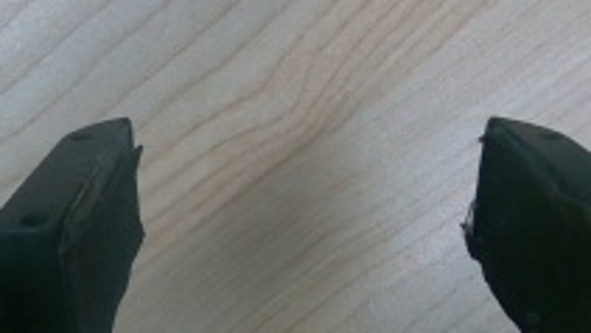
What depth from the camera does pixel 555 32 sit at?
6.05 inches

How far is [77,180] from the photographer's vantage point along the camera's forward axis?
3.33 inches

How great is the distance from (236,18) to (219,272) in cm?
6.1

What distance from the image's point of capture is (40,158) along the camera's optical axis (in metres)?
0.14

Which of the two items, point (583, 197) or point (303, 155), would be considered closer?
point (583, 197)

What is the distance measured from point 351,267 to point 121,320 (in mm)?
57

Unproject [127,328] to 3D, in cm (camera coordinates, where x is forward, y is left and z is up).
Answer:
(14.3, 4.0, -3.9)

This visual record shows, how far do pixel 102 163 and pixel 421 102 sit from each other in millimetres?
86

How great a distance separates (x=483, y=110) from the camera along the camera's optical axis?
0.15 meters

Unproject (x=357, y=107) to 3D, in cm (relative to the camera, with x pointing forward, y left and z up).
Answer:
(14.9, -1.5, 1.4)

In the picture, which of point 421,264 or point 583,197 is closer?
point 583,197

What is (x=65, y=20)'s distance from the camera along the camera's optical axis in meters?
0.14

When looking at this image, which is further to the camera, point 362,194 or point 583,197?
point 362,194

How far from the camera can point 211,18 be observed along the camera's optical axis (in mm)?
146

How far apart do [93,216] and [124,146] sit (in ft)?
0.07

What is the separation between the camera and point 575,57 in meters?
0.15

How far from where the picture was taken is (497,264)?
0.341 feet

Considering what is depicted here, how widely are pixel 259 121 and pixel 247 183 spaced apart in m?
0.01

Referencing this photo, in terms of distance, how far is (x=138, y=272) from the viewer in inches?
5.65

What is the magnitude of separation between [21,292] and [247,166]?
78 mm

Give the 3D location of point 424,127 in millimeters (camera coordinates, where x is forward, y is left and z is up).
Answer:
(150, -31, 9)
